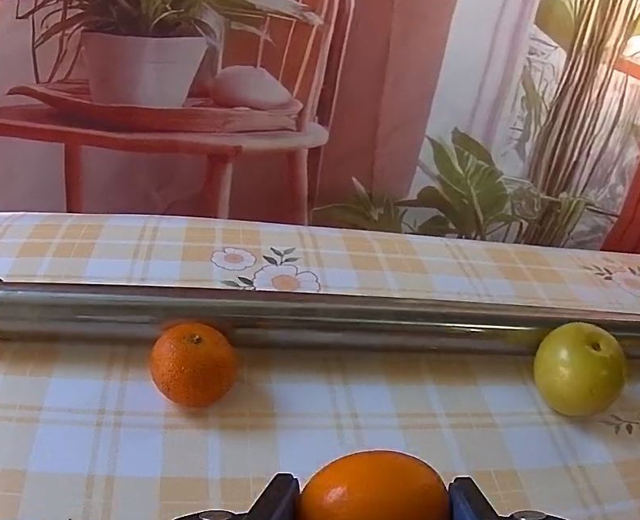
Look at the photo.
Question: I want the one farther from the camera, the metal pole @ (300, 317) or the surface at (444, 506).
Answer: the metal pole @ (300, 317)

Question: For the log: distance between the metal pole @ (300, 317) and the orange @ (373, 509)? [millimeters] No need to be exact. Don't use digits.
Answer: one hundred seventy-four millimetres

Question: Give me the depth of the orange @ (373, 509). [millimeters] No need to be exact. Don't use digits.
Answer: one hundred seventeen millimetres

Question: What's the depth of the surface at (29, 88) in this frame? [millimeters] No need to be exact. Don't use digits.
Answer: six hundred twenty-four millimetres

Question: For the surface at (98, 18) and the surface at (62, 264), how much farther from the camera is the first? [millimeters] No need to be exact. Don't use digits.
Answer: two hundred fifty-one millimetres

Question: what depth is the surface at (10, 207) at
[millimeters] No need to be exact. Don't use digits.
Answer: six hundred ninety-nine millimetres

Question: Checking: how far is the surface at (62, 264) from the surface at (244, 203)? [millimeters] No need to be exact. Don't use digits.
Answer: three hundred ninety-five millimetres

